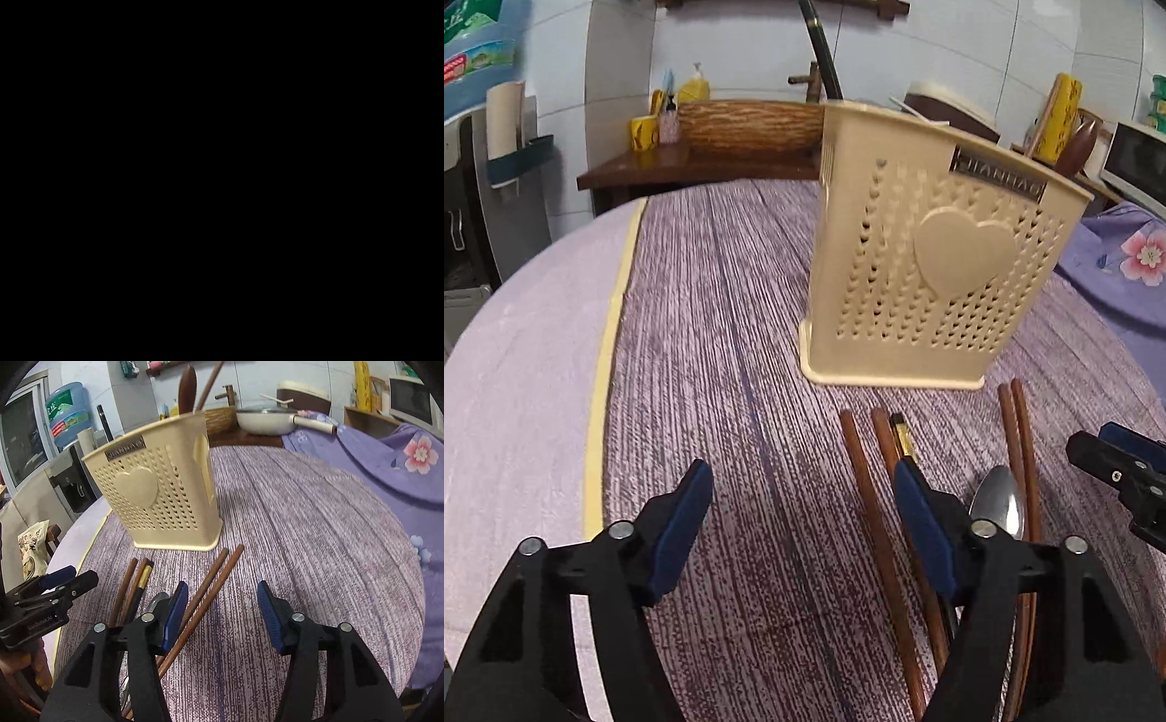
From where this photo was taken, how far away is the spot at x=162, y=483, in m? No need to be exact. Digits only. 0.15
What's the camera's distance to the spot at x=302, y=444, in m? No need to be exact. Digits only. 0.55
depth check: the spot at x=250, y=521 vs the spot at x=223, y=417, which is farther spot at x=223, y=417
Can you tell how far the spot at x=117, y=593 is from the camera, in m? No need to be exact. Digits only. 0.18
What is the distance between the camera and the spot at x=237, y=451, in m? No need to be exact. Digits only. 0.48
